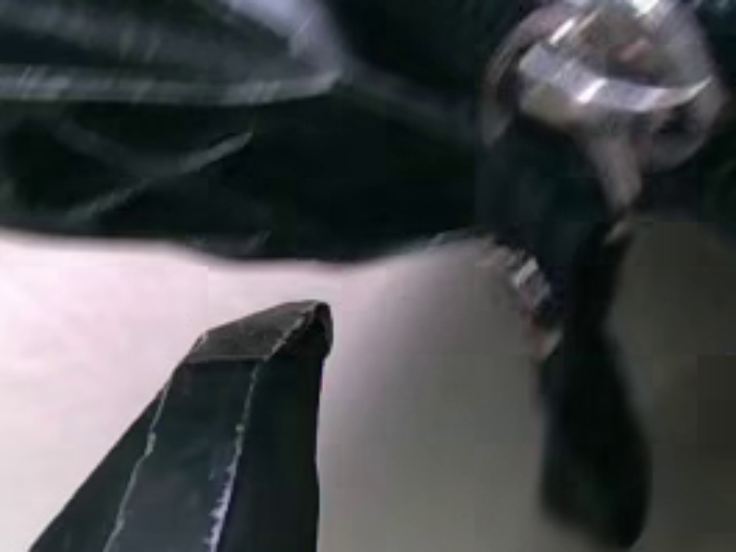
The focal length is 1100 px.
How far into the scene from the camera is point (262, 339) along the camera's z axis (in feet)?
0.299

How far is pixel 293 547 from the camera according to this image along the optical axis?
0.079m

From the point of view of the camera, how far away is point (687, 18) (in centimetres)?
7.5

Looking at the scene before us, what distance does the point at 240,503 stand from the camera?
69mm

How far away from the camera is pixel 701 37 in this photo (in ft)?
0.246

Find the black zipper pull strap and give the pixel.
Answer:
(581, 359)

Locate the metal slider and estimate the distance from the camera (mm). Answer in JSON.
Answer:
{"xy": [598, 70], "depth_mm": 77}

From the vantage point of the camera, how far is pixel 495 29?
82 mm

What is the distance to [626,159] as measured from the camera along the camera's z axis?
0.078 meters

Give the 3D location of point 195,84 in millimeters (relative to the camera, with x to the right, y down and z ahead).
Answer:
(-13, -15, 84)

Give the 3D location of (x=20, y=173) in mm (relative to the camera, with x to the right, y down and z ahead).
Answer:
(-29, -9, 93)

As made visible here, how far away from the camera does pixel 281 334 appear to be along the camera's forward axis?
3.67 inches
